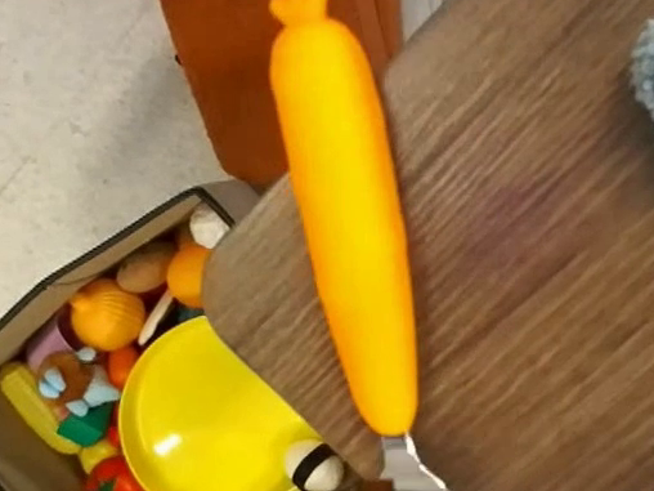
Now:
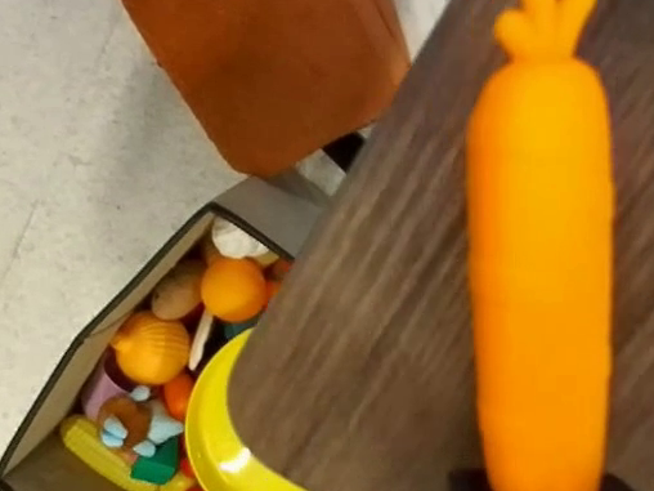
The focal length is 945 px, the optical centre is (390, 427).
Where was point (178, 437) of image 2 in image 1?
[112, 404]
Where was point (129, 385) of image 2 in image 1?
[77, 344]
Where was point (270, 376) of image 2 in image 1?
[239, 265]
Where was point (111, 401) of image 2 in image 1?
[56, 355]
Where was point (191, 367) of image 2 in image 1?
[139, 342]
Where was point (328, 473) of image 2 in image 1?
[267, 358]
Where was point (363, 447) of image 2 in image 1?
[301, 341]
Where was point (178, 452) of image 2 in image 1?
[109, 419]
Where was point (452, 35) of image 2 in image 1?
[442, 24]
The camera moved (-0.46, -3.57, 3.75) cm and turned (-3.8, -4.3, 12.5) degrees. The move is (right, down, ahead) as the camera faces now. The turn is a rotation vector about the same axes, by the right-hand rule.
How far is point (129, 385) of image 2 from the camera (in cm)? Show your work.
In image 1: (77, 344)
Lens distortion: small
Corrected for the turn = (77, 344) rotated by (3.8, 4.3, -12.5) degrees = (135, 345)
Shift in y = 345 − 385 = -40 px
Pixels from centre = 345 − 427 = -82 px
Depth = (focal length × move down − pixels from centre × move ahead) ÷ shift = (945 × (-3.57) − (-82) × 3.75) ÷ (-40) = (-3373.65 − (-307.5)) ÷ (-40) = -3066.15 ÷ (-40) = 76.7 cm
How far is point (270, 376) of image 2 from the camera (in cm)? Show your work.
In image 1: (239, 265)
Lens distortion: small
Corrected for the turn = (239, 265) rotated by (3.8, 4.3, -12.5) degrees = (271, 231)
Shift in y = 231 − 376 = -145 px
Pixels from centre = 231 − 427 = -196 px
Depth = (focal length × move down − pixels from centre × move ahead) ÷ shift = (945 × (-3.57) − (-196) × 3.75) ÷ (-145) = (-3373.65 − (-735)) ÷ (-145) = -2638.65 ÷ (-145) = 18.2 cm
